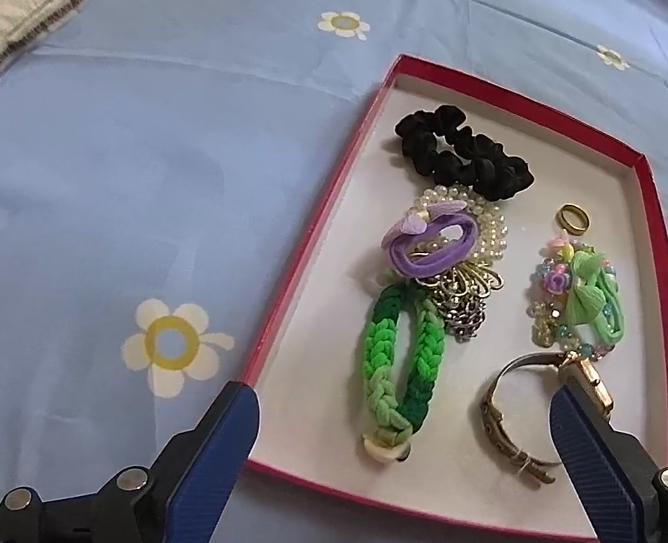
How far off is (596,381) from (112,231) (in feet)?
0.836

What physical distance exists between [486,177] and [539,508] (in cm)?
17.7

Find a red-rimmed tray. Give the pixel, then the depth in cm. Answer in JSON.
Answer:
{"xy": [663, 258], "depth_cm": 22.9}

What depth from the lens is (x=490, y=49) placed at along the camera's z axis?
14.15 inches

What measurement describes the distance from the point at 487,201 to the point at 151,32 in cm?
30.7

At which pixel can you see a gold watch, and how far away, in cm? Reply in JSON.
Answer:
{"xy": [530, 416], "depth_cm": 19.0}

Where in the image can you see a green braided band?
[399, 355]

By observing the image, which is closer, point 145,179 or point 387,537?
point 387,537

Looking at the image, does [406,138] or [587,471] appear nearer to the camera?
[587,471]

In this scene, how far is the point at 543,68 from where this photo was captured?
1.176 feet

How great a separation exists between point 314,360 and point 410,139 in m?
0.146

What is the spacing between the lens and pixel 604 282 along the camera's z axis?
217 mm

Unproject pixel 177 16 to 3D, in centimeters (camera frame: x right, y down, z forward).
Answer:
(-14.8, -22.3, 33.4)

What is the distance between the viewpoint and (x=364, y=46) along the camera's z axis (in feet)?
1.092

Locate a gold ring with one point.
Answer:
(575, 219)

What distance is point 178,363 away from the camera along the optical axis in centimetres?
18.6

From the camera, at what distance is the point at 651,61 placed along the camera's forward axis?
41.9 cm

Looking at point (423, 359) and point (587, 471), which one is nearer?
point (587, 471)

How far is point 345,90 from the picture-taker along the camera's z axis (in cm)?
29.9

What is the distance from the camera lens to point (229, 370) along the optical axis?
0.616 feet

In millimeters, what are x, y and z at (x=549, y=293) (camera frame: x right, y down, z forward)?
(115, 12, 219)

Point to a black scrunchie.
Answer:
(462, 153)

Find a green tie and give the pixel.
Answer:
(581,293)
